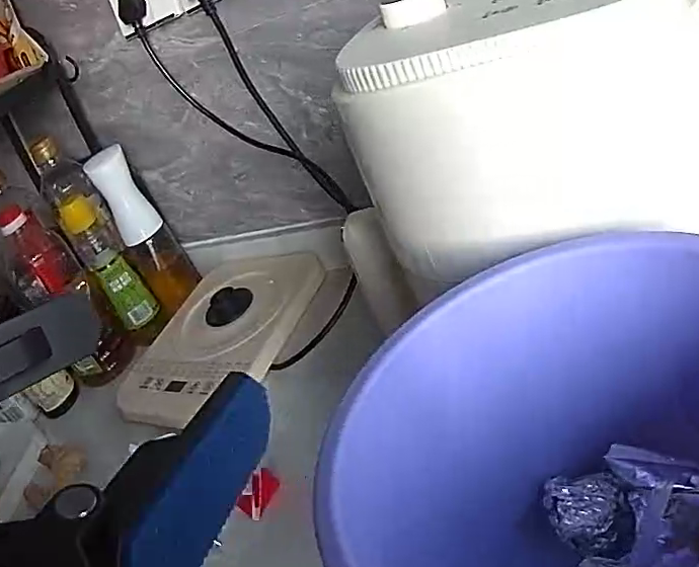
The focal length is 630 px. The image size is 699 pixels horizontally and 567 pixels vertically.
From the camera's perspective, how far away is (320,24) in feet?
1.678

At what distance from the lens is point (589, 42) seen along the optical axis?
0.227m

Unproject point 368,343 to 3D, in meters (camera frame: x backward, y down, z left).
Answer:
(-0.546, 0.053, -0.015)

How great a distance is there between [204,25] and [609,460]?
507 millimetres

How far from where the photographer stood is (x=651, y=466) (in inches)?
10.44

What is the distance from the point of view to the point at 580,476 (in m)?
0.313

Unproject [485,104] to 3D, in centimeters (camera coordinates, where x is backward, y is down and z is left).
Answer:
(-25.5, -7.7, -5.7)

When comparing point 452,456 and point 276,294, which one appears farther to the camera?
point 276,294

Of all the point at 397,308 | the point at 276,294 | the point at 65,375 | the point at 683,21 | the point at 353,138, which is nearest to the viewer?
the point at 683,21

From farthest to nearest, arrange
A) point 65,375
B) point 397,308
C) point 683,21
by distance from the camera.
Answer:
1. point 65,375
2. point 397,308
3. point 683,21

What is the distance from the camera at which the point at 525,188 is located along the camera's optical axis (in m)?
0.273

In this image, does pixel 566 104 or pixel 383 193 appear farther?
pixel 383 193

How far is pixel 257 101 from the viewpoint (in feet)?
1.904

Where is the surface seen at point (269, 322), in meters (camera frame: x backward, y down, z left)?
(-0.585, 0.037, 0.076)

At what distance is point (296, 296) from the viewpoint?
60.3 centimetres

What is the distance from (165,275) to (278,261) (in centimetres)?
13.9

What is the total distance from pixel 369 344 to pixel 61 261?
0.359 meters

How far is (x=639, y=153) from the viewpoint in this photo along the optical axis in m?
0.249

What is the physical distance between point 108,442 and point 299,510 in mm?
267

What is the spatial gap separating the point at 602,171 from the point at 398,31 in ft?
0.445

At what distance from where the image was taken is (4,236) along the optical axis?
0.607 meters

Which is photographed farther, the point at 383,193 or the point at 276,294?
the point at 276,294

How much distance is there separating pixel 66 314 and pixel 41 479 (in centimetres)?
53.5
